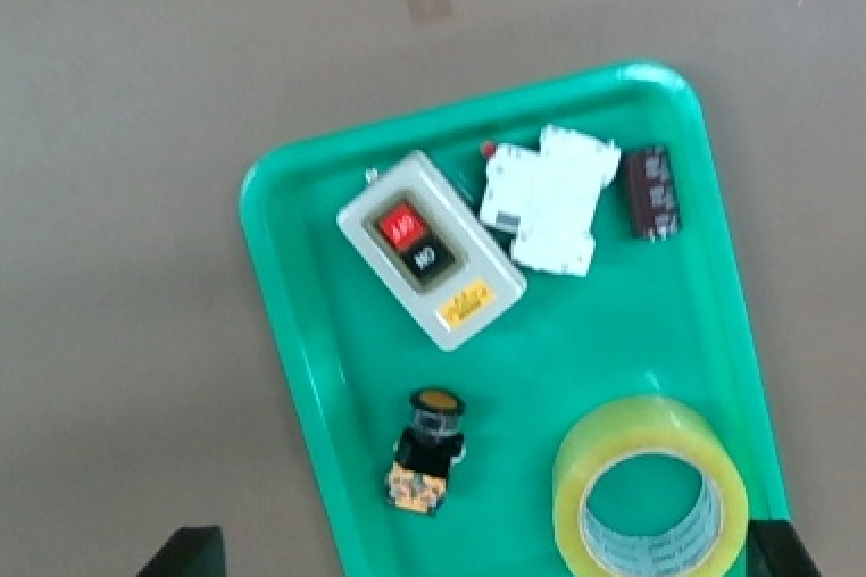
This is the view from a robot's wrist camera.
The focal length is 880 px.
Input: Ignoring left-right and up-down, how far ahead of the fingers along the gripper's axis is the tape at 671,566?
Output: 33.2 centimeters
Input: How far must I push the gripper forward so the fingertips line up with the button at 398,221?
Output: 30.4 centimeters
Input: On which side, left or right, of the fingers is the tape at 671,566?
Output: right
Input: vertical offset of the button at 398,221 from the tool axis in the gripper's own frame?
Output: up 2.8 centimeters
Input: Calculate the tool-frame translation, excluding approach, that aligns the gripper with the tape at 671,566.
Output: right 8.3 centimeters and down 17.7 centimeters
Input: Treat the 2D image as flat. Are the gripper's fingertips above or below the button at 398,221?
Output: below
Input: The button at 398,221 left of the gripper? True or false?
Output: true
